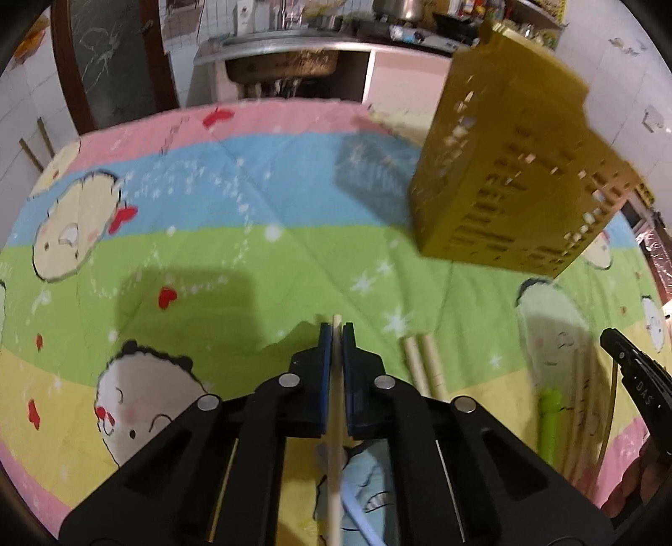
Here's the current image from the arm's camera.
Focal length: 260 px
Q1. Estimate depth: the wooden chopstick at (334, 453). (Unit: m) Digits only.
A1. 0.089

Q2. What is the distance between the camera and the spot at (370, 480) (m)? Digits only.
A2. 0.097

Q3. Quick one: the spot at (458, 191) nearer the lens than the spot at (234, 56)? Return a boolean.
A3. true

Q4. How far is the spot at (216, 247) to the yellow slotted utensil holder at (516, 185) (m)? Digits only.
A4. 0.187

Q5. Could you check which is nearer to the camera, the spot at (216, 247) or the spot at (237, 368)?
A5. spot at (237, 368)

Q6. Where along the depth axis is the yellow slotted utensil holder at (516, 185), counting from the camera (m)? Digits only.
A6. 0.112

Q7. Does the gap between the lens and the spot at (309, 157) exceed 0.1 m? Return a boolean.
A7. true

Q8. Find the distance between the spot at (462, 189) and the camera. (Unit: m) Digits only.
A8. 0.123

